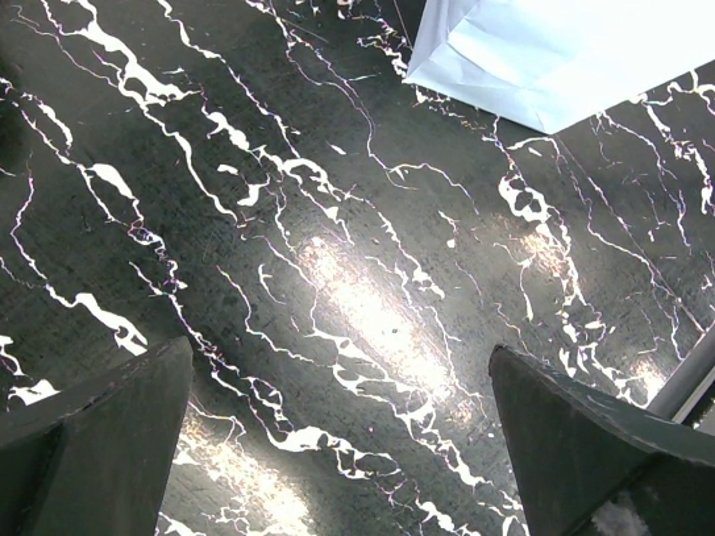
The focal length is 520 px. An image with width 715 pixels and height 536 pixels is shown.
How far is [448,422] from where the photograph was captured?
33.8 cm

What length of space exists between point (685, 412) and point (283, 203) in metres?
0.343

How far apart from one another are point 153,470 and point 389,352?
8.79 inches

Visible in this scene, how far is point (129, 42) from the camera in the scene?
295 mm

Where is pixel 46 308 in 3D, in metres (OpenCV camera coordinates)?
(-0.171, 0.023, 0.278)

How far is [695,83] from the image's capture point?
40.3 cm

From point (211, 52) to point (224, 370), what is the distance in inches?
7.45

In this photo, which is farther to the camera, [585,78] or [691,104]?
[691,104]

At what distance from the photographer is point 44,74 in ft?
0.928

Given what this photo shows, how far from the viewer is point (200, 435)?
0.296 meters

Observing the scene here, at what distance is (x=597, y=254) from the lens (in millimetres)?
374

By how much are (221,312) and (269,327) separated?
2.9 cm

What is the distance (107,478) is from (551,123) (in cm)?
33.8

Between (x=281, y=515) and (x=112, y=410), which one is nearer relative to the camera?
(x=112, y=410)

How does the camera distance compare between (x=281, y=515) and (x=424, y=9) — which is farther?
(x=424, y=9)

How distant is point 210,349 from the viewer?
0.300m

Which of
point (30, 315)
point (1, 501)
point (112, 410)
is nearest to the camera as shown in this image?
point (1, 501)

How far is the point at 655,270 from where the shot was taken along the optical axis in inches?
15.23

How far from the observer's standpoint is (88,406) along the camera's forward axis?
91 mm

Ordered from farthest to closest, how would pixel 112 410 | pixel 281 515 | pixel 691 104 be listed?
pixel 691 104 → pixel 281 515 → pixel 112 410

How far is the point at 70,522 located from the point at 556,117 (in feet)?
1.124

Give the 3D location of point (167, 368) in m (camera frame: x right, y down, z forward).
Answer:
(-0.047, 0.025, 0.126)

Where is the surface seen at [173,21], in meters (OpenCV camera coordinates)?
(-0.108, -0.144, 0.302)
